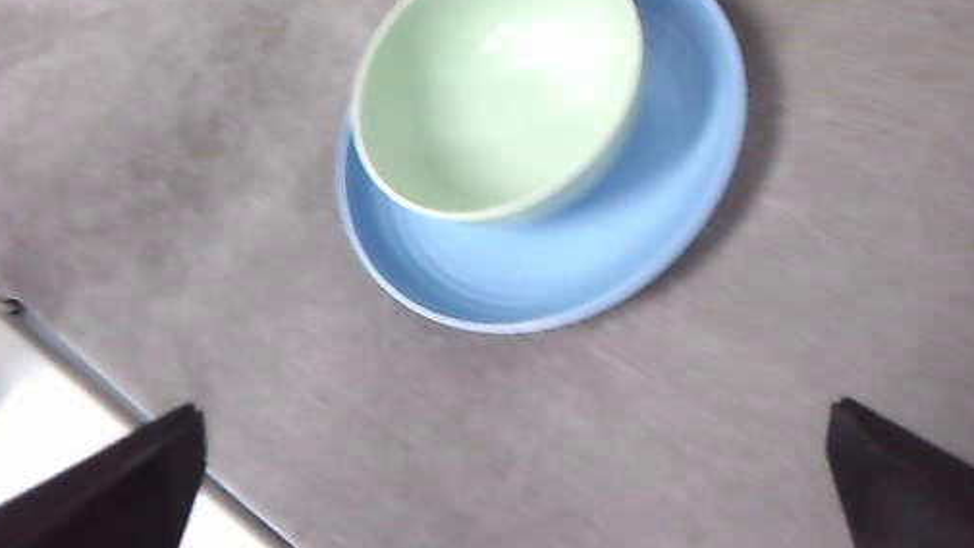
Question: What forward distance along the gripper's pointing direction separates the fingertips from the blue plate located at (512, 276)?
Answer: around 10.1 inches

Question: From the jaws, how far left or right is the green bowl located at (494, 99)?
Answer: 0.4 inches to the left

Question: Question for the scene: gripper goes 30 inches ahead in its facing direction — is the green bowl located at (494, 99) still beyond it? Return a boolean.
Answer: false

